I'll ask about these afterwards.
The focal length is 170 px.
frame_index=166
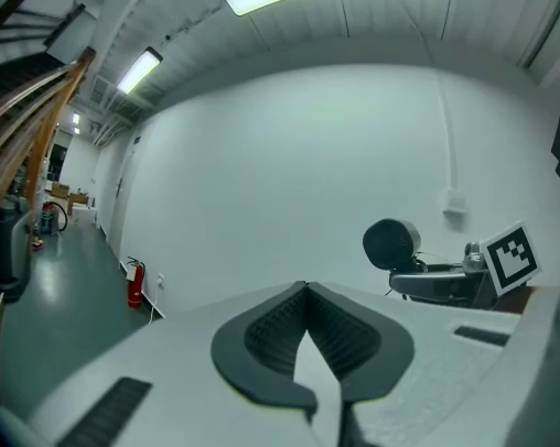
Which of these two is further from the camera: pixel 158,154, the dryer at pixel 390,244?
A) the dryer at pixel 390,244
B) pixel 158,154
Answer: B) pixel 158,154
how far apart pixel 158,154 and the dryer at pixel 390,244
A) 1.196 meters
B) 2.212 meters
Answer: B) 2.212 meters
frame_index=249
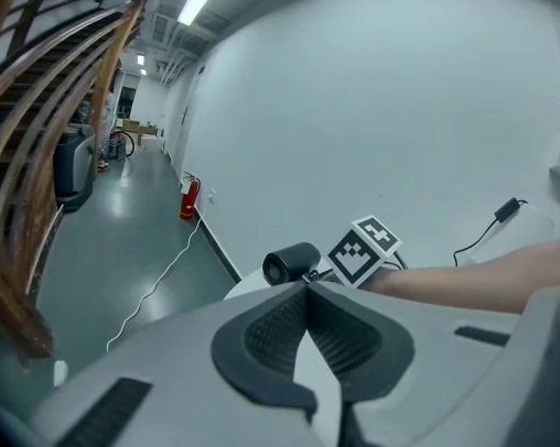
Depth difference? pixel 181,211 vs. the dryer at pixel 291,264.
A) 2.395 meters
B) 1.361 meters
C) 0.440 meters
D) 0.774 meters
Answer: B) 1.361 meters
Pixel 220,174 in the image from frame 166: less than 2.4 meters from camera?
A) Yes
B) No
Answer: A) Yes
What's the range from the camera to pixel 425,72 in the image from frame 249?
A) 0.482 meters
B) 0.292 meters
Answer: B) 0.292 meters
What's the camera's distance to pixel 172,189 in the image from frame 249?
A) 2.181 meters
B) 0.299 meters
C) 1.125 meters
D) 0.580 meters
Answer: A) 2.181 meters
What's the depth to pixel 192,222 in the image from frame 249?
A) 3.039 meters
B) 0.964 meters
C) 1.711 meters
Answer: C) 1.711 meters
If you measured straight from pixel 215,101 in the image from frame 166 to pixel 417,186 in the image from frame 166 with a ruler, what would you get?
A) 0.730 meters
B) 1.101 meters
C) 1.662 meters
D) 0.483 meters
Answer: C) 1.662 meters
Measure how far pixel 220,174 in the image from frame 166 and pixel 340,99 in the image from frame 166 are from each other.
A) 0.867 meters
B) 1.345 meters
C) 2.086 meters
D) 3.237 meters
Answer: A) 0.867 meters
